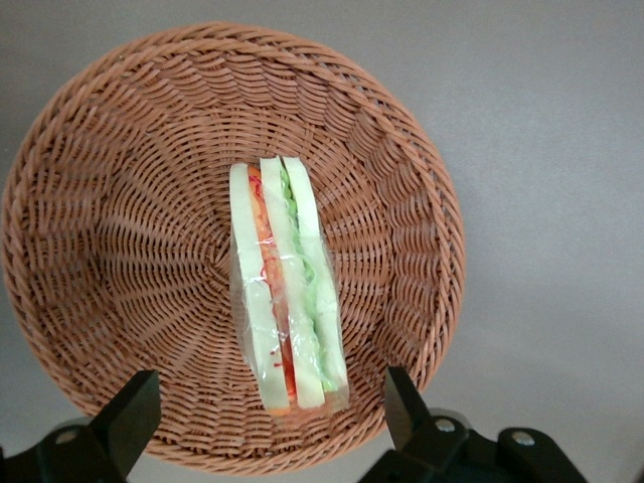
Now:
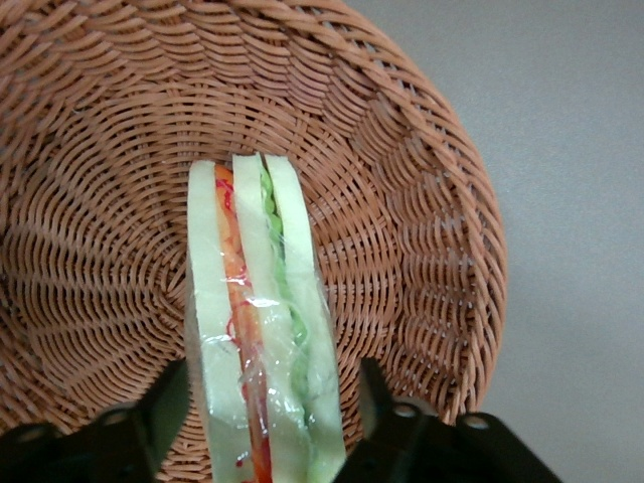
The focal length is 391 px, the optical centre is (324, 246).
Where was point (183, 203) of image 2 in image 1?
[225, 195]
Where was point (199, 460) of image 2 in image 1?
[241, 398]
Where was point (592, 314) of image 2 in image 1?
[553, 274]
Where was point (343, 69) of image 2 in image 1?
[335, 94]
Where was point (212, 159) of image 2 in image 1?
[245, 162]
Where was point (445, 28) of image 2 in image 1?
[416, 54]
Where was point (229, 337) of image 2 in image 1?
[263, 278]
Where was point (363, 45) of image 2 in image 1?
[348, 77]
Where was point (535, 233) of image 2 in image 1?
[500, 209]
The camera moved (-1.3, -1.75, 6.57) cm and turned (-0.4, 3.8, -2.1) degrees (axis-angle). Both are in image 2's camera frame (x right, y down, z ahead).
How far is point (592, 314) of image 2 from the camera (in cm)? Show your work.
Same point in image 1: (553, 274)
Lens distortion: small
Without the rotation = (553, 274) rotated by (0.4, -3.8, 2.1) degrees = (518, 278)
Disparity in x = 518 - 592 = -74 px
Pixels from centre = 518 - 324 = 194 px
Depth = (focal length * move right - pixels from centre * move ahead) / disparity = (391 * (-1.3) - 194 * 6.57) / (-74) = (-508.3 - 1274.58) / (-74) = -1782.88 / (-74) = 24.1 cm
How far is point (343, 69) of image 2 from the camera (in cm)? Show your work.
Same point in image 1: (335, 94)
Lens distortion: small
Without the rotation = (335, 94) rotated by (0.4, -3.8, 2.1) degrees = (315, 91)
Disparity in x = 315 - 343 = -28 px
Pixels from centre = 315 - 324 = -9 px
Depth = (focal length * move right - pixels from centre * move ahead) / disparity = (391 * (-1.3) - (-9) * 6.57) / (-28) = (-508.3 - (-59.13)) / (-28) = -449.17 / (-28) = 16.0 cm
